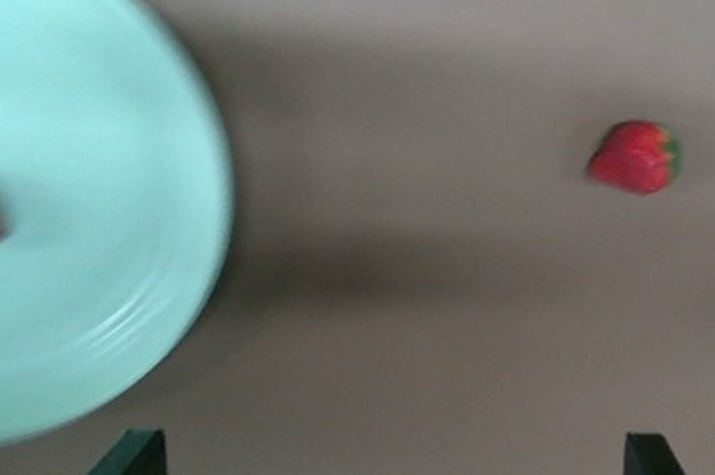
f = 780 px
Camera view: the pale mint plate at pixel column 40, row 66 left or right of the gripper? Confirmed: left.
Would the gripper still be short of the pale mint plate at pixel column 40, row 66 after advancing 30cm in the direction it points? no
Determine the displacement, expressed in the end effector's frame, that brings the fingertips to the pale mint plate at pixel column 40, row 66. Shift 13.9cm left, 8.4cm up and 12.7cm forward.
